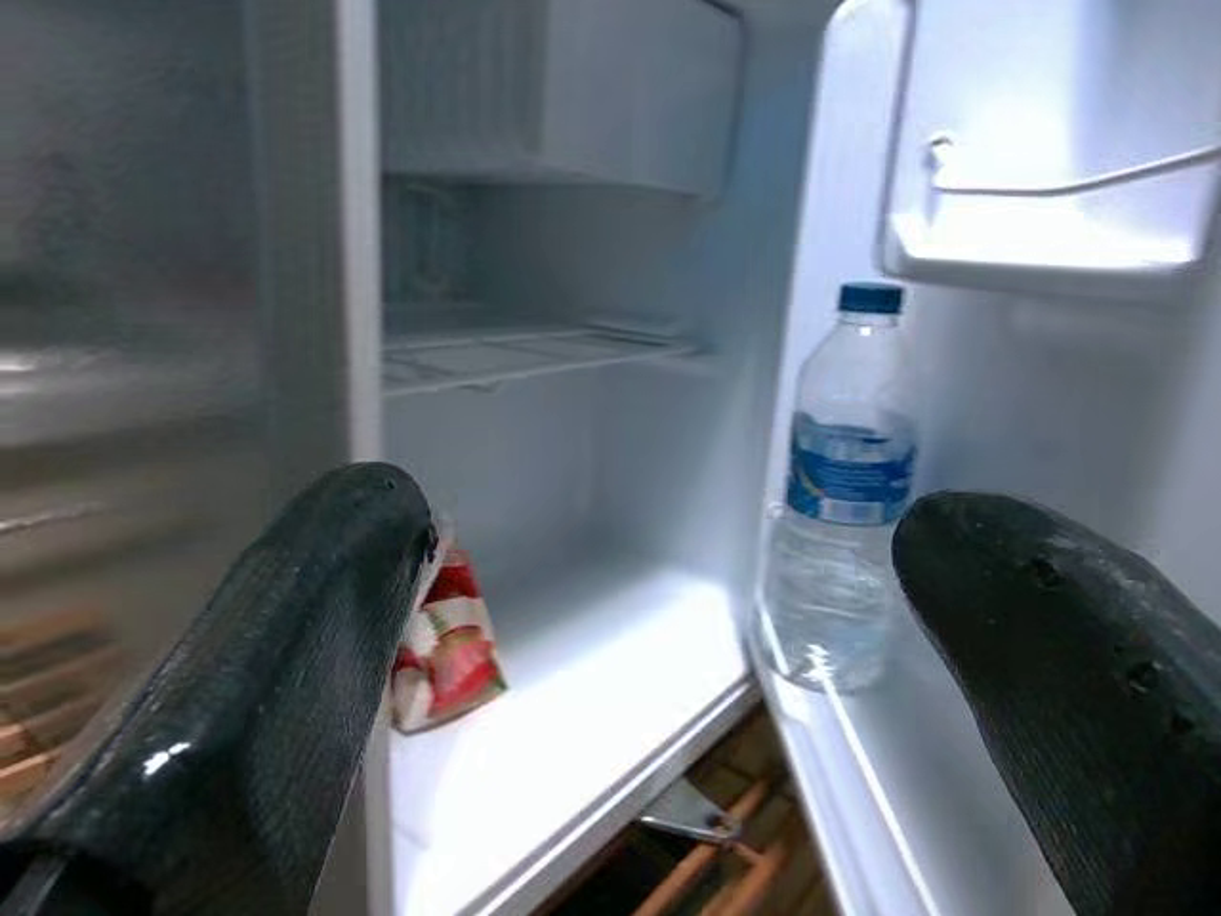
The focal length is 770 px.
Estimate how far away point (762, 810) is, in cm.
40.6
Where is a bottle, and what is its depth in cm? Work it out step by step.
Location: (828, 582)
Endpoints: (788, 478), (907, 493)
Apparent size = √((907 - 788)² + (493 - 478)²) = 120 px
Real size ≈ 5.5 cm
Distance = focal length · real size / apparent size = 770 · 5.5 / 120 = 35.3 cm
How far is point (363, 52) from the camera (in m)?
0.189
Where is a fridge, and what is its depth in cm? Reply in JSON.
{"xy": [332, 277], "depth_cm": 19.6}
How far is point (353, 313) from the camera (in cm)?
20.2
